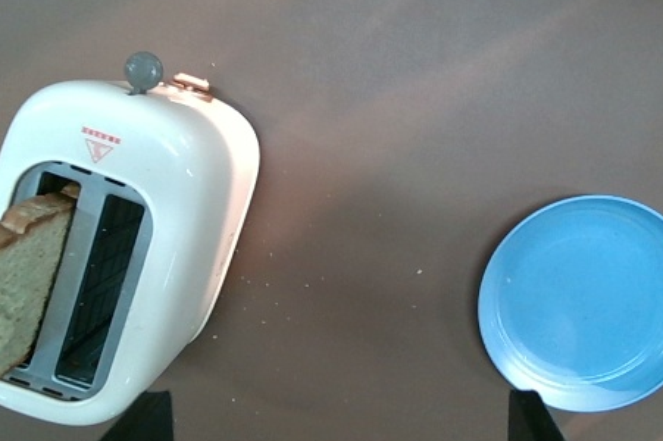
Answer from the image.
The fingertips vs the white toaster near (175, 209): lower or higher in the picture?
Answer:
lower
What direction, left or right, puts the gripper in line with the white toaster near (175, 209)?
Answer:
left
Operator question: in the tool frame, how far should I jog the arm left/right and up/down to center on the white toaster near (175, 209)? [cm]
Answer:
left by 11.4 centimeters, then up by 3.2 centimeters
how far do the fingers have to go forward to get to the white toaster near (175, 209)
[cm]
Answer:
18.8 centimeters
